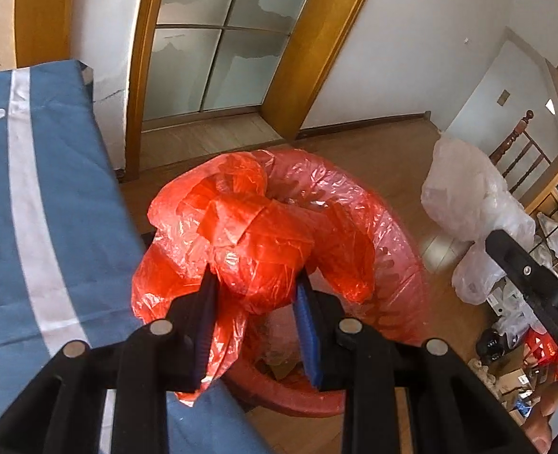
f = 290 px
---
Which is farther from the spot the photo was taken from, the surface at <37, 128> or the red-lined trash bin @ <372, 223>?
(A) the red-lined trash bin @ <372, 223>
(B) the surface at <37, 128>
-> A
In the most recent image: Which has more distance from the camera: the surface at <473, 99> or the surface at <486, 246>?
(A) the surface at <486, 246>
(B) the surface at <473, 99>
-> B
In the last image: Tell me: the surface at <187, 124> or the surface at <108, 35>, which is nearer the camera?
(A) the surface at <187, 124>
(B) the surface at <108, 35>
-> B
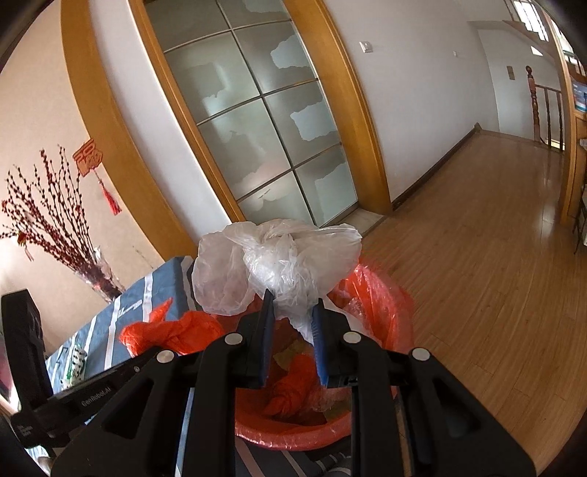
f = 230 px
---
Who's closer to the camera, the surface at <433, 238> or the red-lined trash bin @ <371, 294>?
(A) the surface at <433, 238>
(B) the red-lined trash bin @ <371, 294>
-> B
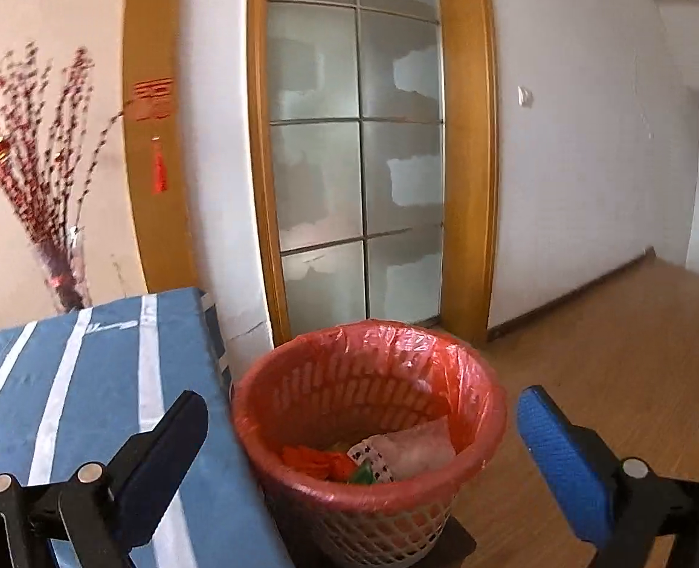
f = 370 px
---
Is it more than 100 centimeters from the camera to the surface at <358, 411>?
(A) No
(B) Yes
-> A
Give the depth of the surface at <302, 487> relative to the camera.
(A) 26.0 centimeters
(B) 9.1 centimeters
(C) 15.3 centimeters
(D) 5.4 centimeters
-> A
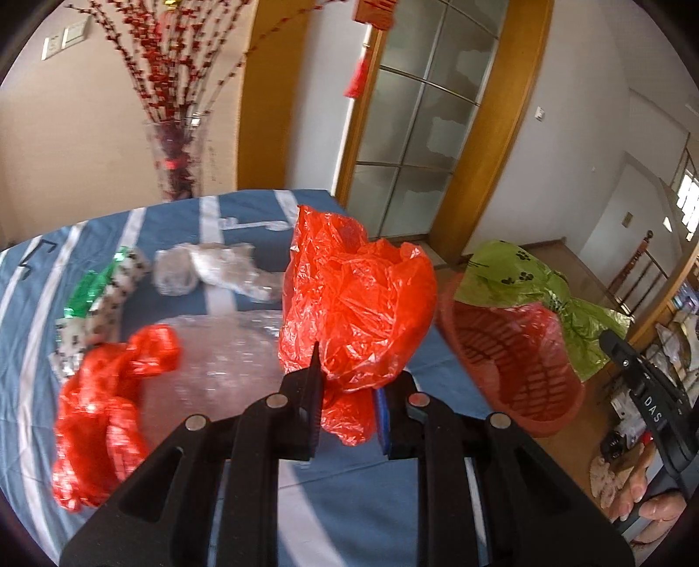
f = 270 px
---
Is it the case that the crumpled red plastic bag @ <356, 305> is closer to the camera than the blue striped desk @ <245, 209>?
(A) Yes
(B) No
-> A
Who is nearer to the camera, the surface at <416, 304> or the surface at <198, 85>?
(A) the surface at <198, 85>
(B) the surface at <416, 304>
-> B
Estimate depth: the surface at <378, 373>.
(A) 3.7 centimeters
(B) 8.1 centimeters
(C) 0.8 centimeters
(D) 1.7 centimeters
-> B
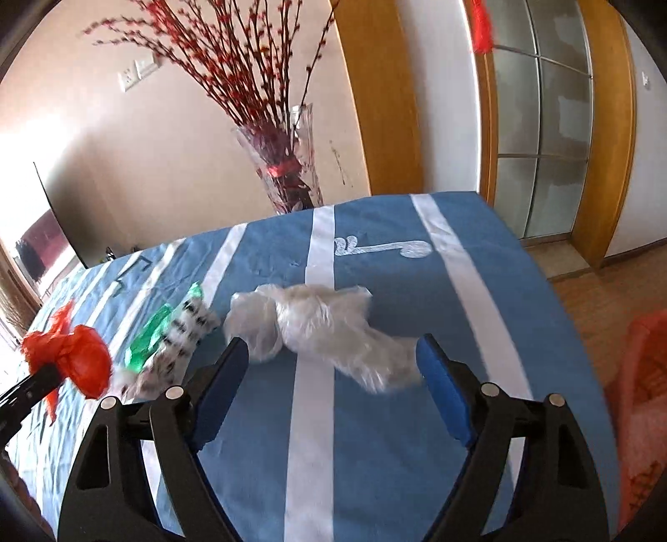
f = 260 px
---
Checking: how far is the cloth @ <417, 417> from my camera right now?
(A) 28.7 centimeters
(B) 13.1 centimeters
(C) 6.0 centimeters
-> B
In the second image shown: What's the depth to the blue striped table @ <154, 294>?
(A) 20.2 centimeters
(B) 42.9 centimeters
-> B
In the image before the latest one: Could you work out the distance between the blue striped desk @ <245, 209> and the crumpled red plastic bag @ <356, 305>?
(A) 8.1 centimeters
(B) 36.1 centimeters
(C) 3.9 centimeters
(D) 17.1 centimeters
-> B
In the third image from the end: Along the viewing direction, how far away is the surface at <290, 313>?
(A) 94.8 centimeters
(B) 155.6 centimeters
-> B
